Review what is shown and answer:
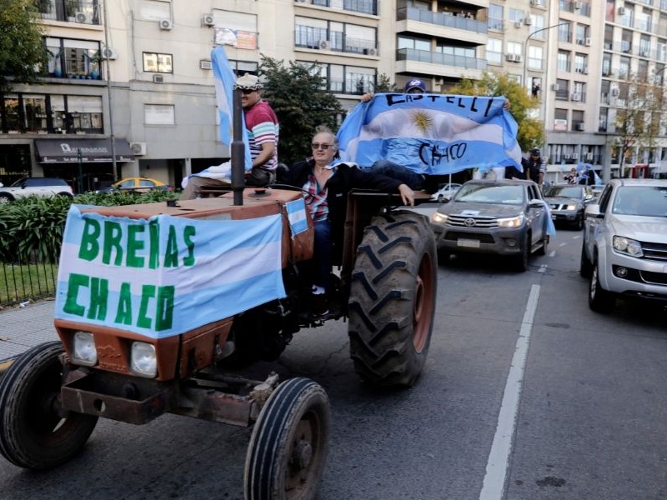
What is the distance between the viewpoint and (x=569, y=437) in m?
4.30

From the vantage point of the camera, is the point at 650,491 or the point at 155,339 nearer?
the point at 155,339

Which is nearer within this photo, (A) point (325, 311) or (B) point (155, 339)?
(B) point (155, 339)

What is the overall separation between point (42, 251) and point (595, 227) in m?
8.81

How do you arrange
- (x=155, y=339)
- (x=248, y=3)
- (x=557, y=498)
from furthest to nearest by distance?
(x=248, y=3), (x=557, y=498), (x=155, y=339)

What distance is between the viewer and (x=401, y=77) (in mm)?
43209

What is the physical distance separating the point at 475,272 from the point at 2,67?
24419 millimetres

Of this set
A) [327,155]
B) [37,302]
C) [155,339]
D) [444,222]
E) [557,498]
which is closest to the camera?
[155,339]

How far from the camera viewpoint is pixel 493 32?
49.5m

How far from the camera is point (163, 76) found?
3397cm

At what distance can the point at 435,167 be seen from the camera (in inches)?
307

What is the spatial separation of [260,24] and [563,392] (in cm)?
3506

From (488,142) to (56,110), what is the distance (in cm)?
3046

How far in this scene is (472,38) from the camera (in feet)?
149

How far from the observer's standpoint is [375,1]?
4118 centimetres

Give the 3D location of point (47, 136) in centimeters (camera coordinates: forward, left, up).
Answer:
(3182, 1516, 603)

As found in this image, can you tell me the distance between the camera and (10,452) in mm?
3490

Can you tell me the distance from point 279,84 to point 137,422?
31.4 m

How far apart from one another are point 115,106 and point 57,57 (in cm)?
360

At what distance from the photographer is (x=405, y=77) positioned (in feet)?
142

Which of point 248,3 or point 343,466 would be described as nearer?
point 343,466

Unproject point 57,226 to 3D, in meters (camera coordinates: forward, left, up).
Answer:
(9.56, 4.40, 0.38)

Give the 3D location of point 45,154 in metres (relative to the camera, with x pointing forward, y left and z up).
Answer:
(31.31, 15.00, 4.98)
